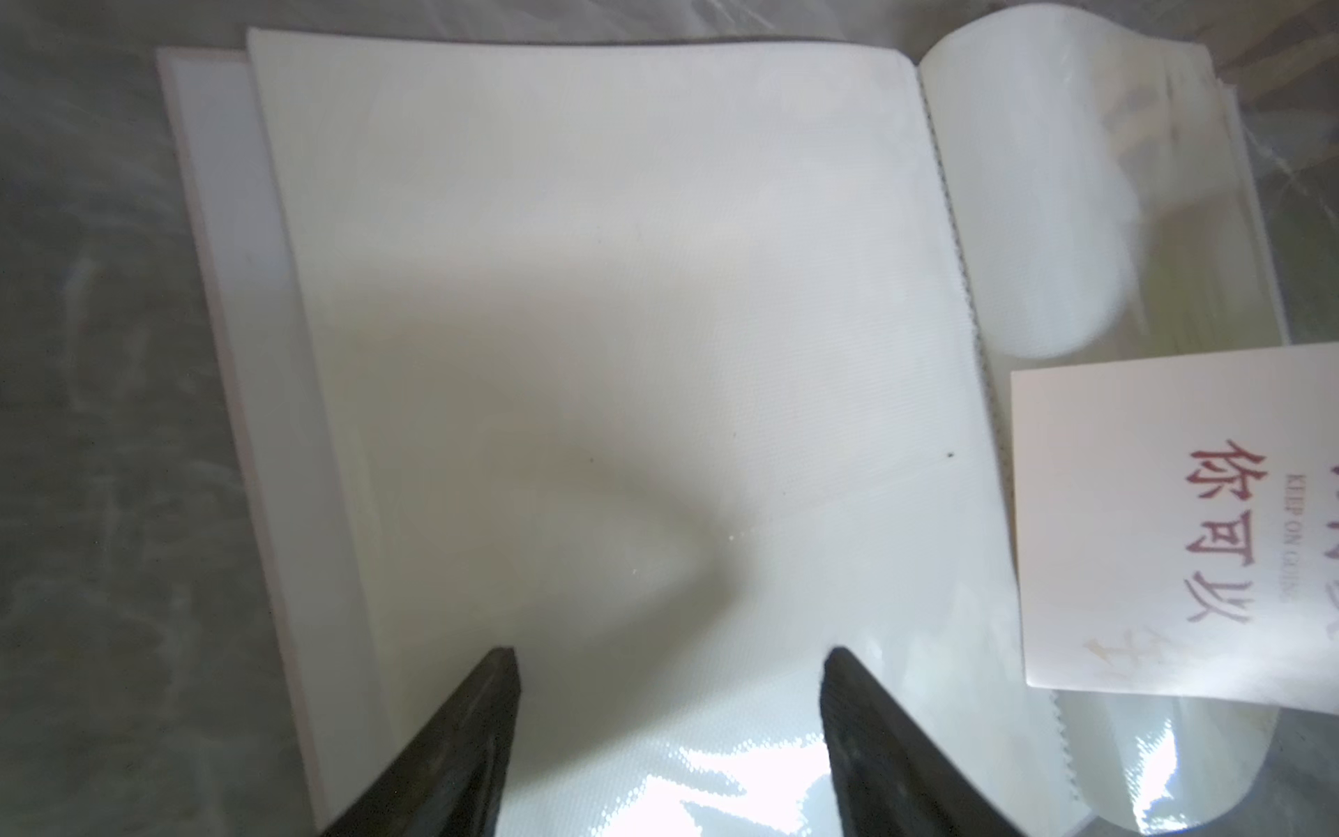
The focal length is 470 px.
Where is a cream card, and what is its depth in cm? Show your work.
Position in the image: (1178, 457)
Edge pixels: (1175, 357), (1175, 694)
Apparent size = 694 - 357 = 337 px
Real size ≈ 8.6 cm
Distance from the camera = focal length · real size / apparent size = 470 · 8.6 / 337 = 12.0 cm
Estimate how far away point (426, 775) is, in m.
0.064
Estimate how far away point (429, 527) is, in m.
0.098
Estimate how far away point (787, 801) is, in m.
0.115
